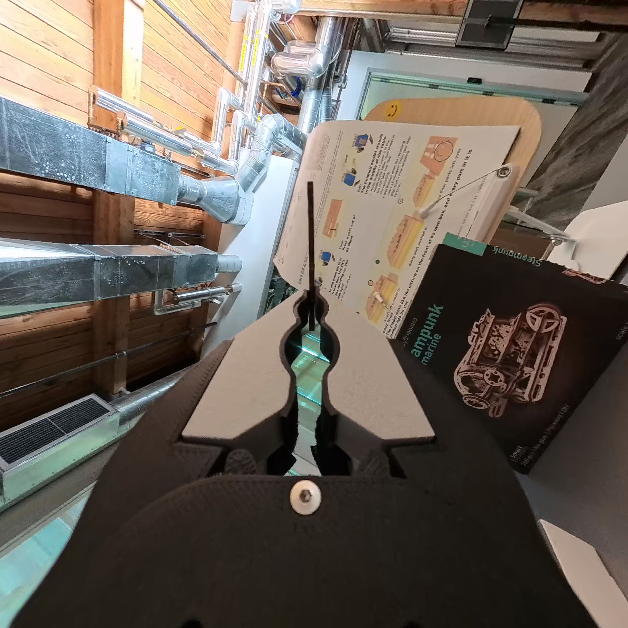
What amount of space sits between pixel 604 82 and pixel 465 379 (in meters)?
4.038

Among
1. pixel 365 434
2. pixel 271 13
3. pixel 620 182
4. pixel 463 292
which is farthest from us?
pixel 271 13

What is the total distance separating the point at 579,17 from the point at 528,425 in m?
2.940

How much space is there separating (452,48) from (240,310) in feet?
14.062

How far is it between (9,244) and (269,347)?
2.076 meters

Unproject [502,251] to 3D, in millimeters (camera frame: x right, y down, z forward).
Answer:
(174, -58, 243)

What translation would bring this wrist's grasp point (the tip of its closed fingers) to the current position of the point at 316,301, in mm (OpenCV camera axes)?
(2, 8, -27)

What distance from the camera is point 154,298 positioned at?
8.223ft

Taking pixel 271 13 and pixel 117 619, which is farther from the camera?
pixel 271 13

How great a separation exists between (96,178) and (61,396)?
7.148ft

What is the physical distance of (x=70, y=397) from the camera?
2.629 metres

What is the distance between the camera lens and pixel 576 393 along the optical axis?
242 mm

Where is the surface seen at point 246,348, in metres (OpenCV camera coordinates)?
(-0.024, 0.012, 0.092)

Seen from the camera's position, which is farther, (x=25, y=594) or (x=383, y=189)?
(x=25, y=594)

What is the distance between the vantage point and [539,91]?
287.0 cm

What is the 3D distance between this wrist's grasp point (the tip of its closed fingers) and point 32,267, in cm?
199.9

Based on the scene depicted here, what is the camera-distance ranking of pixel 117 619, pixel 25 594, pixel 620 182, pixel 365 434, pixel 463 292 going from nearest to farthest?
pixel 117 619, pixel 365 434, pixel 463 292, pixel 620 182, pixel 25 594

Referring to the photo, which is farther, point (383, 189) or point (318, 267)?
point (318, 267)

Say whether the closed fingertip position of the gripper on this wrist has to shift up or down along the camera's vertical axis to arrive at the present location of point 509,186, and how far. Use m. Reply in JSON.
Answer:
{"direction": "up", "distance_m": 0.121}

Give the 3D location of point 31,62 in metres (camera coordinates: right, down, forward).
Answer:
(-1.736, -1.541, 1.617)

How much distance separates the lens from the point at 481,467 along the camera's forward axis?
0.058 meters

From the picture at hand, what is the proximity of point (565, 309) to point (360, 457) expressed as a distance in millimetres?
269

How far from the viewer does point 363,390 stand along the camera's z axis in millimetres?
76

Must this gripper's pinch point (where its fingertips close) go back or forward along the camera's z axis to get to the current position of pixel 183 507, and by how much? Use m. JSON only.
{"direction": "back", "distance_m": 0.104}

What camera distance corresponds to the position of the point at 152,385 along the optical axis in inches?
107.85

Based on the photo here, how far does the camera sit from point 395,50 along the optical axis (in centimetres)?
371.0

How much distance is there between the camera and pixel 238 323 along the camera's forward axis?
341.7 cm
